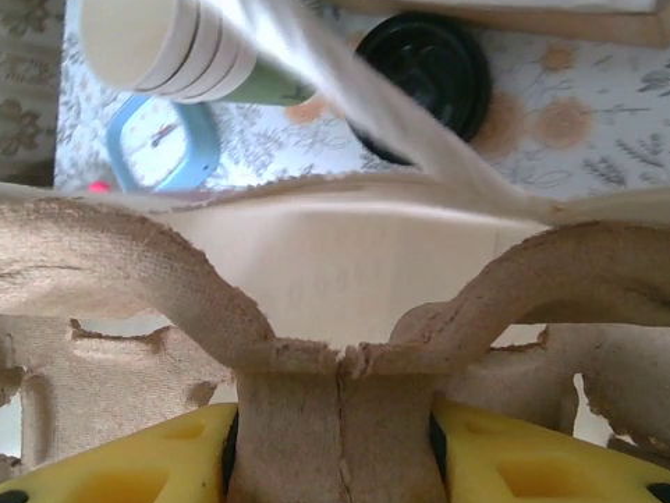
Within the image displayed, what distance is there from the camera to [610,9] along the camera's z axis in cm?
24.1

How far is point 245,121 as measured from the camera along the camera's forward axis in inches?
17.50

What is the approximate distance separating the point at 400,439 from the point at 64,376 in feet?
0.224

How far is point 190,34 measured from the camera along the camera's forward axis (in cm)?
26.6

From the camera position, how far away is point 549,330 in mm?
95

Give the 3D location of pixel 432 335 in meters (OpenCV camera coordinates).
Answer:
(0.012, 0.011, 0.071)

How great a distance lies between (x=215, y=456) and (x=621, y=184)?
28.5 cm

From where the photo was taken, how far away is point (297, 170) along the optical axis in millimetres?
418

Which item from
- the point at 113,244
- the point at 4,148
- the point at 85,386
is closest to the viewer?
the point at 113,244

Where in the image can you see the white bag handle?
(295, 38)

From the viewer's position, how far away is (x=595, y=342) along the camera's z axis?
9.7cm

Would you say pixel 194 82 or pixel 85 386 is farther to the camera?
pixel 194 82

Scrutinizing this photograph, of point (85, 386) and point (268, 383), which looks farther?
point (85, 386)

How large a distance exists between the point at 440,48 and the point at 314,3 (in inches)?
5.15

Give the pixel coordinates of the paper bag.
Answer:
(295, 261)

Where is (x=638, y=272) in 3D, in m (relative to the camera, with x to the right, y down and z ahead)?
(0.042, 0.003, 0.076)

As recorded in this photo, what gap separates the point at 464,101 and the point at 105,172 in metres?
0.405

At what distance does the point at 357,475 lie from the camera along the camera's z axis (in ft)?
0.223

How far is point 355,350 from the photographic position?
7.0 centimetres
